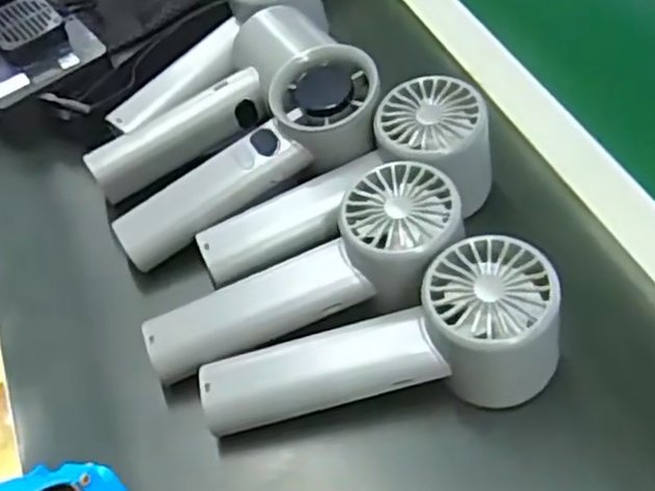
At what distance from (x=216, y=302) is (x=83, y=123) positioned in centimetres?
17.0

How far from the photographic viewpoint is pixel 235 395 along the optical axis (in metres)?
0.325

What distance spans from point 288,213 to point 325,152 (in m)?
0.038

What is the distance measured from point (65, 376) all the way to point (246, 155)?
0.469 ft

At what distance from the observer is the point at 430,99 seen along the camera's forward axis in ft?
1.226

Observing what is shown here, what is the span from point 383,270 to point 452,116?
91mm

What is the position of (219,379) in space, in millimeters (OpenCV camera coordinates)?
(-47, 59, 327)

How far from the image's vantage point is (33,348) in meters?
0.368

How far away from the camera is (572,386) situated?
1.089ft

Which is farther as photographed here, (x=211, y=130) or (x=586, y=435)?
(x=211, y=130)

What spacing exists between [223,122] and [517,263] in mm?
196

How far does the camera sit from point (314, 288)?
1.145 ft

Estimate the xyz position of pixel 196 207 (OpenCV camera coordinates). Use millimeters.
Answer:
(-68, -20, 389)

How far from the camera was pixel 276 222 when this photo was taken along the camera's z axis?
38.0 centimetres

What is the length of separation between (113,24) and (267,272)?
0.873ft

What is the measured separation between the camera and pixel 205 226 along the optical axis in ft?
1.278

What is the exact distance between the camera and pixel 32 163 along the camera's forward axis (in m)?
0.461

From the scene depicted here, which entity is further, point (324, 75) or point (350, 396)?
point (324, 75)

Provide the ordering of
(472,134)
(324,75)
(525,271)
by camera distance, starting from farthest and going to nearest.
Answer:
(324,75) → (472,134) → (525,271)

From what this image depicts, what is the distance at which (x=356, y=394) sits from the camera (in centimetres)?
32.5

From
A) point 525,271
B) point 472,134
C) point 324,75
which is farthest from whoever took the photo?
point 324,75

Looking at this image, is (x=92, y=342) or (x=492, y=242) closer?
(x=492, y=242)

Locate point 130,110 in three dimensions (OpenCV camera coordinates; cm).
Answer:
(-11.6, -8.0, 43.9)
